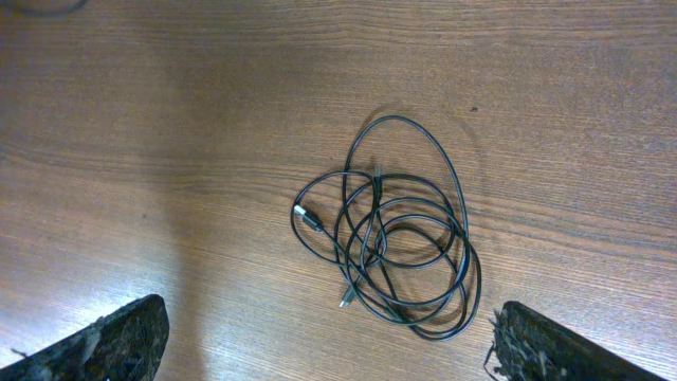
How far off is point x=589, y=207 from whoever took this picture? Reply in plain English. Its depth is about 27.5 cm.
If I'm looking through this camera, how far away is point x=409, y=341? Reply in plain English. Roughly 30.7 cm from the viewpoint.
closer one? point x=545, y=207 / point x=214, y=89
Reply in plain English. The closer one is point x=545, y=207.
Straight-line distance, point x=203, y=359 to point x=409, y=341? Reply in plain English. I'd say 22.3 cm.
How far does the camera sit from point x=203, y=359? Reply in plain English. Estimated at 36.8 cm.
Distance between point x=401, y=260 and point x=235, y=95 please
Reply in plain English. Roughly 25.1 cm.
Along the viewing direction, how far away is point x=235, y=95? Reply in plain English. 38.2 cm.
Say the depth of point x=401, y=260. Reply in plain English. Roughly 31.5 cm from the viewpoint.
